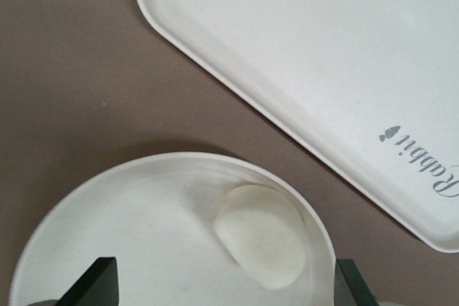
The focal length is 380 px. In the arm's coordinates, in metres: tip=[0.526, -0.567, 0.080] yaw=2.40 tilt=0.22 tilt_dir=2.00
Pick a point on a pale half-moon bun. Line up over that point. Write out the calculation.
Pale half-moon bun: at (262, 234)
Where the gripper would land: (212, 228)
Error right in the image: about 0.028 m
Error up in the image: about -0.002 m
Image right, in the arm's axes = (cos(yaw), sin(yaw)) = (cos(2.40), sin(2.40)) = (-0.737, 0.675)
Image up, in the arm's axes = (-sin(yaw), cos(yaw)) = (-0.675, -0.737)
Move = error right * image right + error up * image up = 0.028 * (-0.737, 0.675) + (-0.002) * (-0.675, -0.737) = (-0.019, 0.020) m
Goal = tip + move = (0.526, -0.567) + (-0.019, 0.020) = (0.507, -0.547) m
Length of the move = sqrt((-0.019)^2 + 0.020^2) = 0.028 m
Lined up before the move (within 0.02 m)? 0.028 >= 0.02, so no
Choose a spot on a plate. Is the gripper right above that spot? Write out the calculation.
Plate: at (130, 232)
Where the gripper would land: (212, 228)
Error right in the image: about -0.049 m
Error up in the image: about -0.007 m
Image right, in the arm's axes = (cos(yaw), sin(yaw)) = (cos(2.40), sin(2.40)) = (-0.737, 0.675)
Image up, in the arm's axes = (-sin(yaw), cos(yaw)) = (-0.675, -0.737)
Move = error right * image right + error up * image up = -0.049 * (-0.737, 0.675) + (-0.007) * (-0.675, -0.737) = (0.041, -0.028) m
Goal = tip + move = (0.526, -0.567) + (0.041, -0.028) = (0.567, -0.595) m
Length of the move = sqrt(0.041^2 + (-0.028)^2) = 0.050 m
Lined up (within 0.02 m)? 0.050 >= 0.02, so no
